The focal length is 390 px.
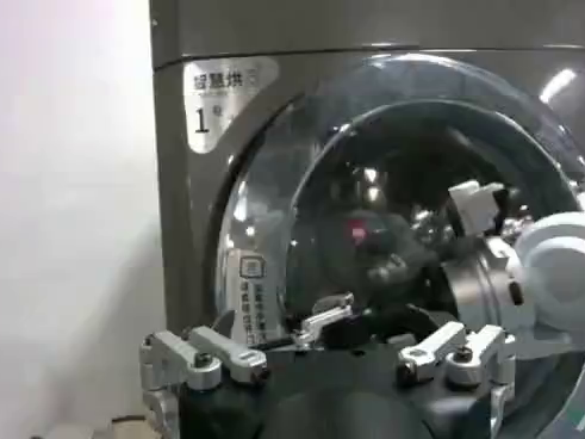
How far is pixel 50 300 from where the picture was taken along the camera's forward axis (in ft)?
4.180

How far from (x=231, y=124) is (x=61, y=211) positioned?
103.9 centimetres

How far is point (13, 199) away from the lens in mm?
1276

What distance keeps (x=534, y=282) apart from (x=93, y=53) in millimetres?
1473

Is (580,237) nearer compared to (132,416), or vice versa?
(580,237)

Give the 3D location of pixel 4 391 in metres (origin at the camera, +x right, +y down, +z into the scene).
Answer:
(-0.899, 0.537, 1.242)

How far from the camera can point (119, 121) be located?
1331 millimetres

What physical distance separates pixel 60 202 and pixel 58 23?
60.0 cm

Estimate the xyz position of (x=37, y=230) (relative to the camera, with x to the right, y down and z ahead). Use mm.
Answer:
(-821, 36, 1280)

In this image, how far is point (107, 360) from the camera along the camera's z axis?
1.286 meters

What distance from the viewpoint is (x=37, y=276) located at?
1.273 m

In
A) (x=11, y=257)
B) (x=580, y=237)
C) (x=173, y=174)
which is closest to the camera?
(x=580, y=237)

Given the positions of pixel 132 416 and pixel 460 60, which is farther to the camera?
pixel 132 416

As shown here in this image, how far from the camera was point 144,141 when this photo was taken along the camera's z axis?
133.8 centimetres

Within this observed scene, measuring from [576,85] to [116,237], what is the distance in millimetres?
1278

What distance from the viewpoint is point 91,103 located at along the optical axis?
1.323 meters

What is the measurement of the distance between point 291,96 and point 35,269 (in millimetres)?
1163

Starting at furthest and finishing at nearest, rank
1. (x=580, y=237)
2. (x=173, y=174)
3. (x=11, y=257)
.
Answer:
(x=11, y=257) > (x=173, y=174) > (x=580, y=237)

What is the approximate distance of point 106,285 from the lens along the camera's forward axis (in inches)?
51.11

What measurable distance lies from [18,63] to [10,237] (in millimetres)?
569

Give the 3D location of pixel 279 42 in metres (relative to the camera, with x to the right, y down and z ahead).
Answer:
(-0.017, -0.240, 0.533)

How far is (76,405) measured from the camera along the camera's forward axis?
1266 millimetres

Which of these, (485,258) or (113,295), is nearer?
(485,258)
